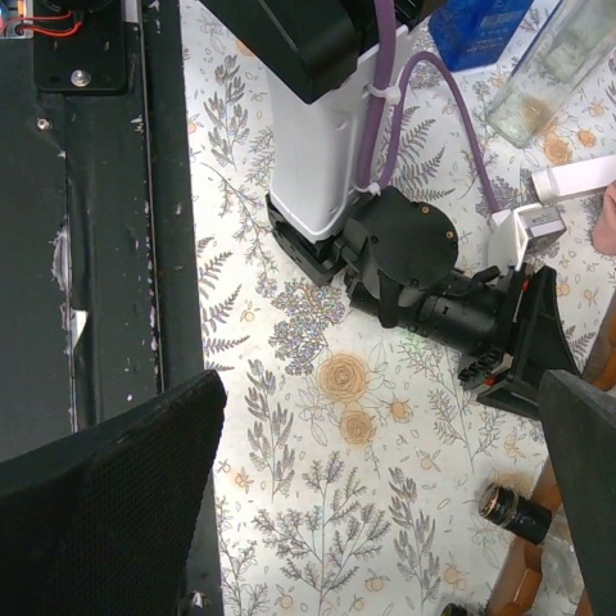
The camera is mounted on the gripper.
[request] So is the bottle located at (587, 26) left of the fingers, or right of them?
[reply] Right, I think.
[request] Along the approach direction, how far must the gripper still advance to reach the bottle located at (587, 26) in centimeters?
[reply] About 35.7 centimetres, forward only.
